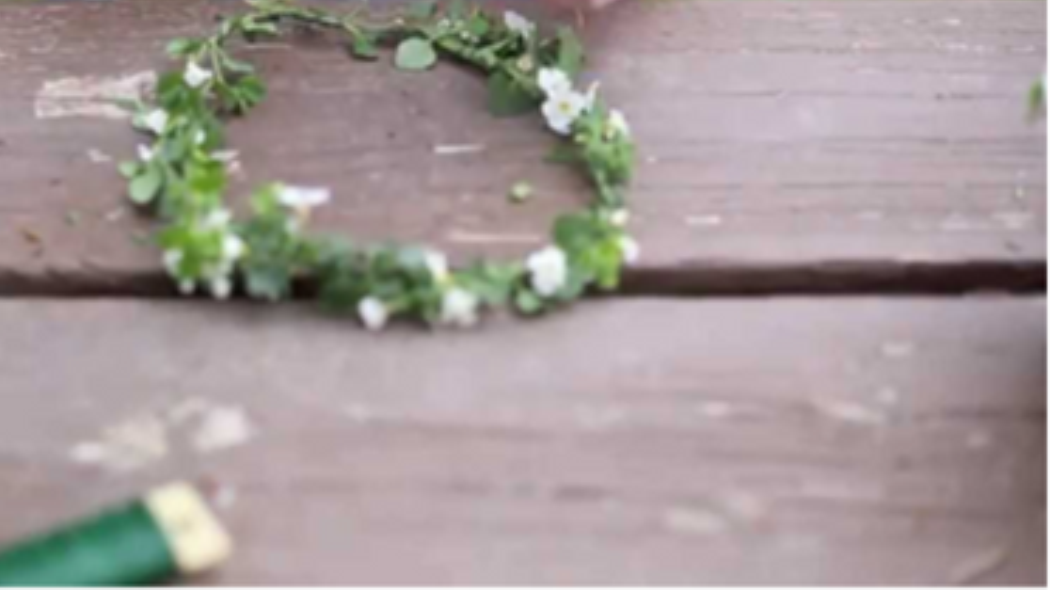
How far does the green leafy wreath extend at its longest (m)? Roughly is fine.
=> 0.2 meters
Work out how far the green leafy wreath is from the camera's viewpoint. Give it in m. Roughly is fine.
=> 1.2 meters
